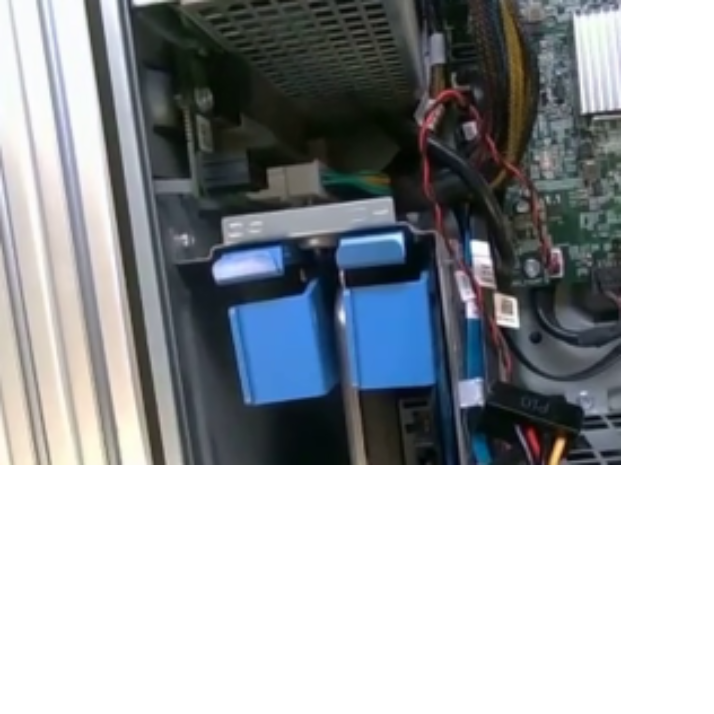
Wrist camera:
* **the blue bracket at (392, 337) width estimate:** 2.1 cm
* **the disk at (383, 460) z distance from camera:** 17.6 cm
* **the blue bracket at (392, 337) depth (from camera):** 16.7 cm
